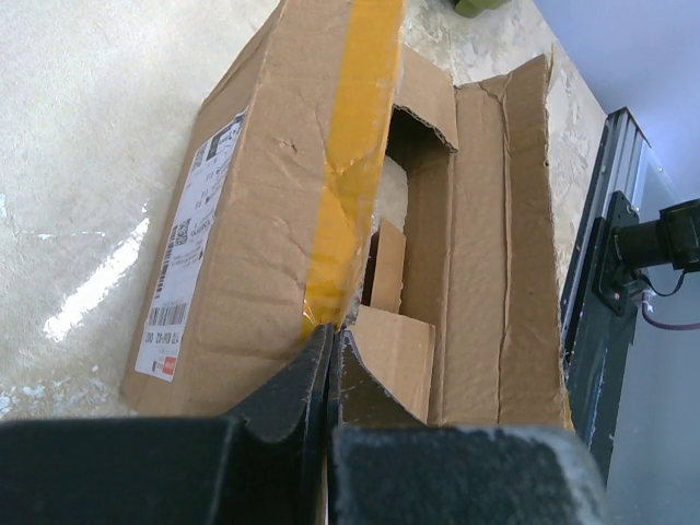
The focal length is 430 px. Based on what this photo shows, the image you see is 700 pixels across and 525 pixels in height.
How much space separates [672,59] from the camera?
659 mm

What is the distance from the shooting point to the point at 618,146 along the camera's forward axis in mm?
709

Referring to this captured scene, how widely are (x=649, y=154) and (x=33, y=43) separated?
2.950 feet

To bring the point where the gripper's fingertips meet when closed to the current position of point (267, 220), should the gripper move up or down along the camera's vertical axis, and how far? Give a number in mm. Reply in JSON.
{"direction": "up", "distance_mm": 41}

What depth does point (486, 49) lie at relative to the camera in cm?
53.3

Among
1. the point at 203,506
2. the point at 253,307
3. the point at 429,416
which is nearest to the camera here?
the point at 203,506

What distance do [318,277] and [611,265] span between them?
57.4 centimetres

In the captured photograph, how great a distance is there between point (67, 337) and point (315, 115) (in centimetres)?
18.5

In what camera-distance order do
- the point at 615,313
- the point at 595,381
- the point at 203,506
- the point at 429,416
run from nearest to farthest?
the point at 203,506 < the point at 429,416 < the point at 595,381 < the point at 615,313

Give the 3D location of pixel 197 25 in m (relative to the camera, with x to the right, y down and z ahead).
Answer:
(-0.118, -0.177, 0.311)

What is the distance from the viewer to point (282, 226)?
157 millimetres

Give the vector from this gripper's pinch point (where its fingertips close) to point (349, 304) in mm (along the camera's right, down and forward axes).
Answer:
(6, -11, 0)

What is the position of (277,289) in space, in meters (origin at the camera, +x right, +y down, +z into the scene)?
(-0.028, 0.008, 0.151)

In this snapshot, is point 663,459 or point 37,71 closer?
point 37,71

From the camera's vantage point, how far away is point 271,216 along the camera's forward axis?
157 mm

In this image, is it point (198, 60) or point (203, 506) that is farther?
point (198, 60)

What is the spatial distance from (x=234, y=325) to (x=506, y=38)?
587 mm

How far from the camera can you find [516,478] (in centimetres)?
3.1

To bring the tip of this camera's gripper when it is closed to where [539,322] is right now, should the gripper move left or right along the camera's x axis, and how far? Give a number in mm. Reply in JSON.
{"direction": "right", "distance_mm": 106}

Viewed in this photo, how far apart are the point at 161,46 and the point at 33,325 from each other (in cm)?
20.0

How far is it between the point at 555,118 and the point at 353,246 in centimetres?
56.9

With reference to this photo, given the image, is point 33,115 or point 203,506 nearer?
point 203,506

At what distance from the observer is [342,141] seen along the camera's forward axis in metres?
0.171

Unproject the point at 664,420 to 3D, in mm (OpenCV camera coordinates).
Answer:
(450, 226, 616)

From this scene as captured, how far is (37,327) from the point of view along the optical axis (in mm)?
227

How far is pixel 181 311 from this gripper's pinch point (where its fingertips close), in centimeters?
6.2

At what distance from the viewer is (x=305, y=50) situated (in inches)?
7.25
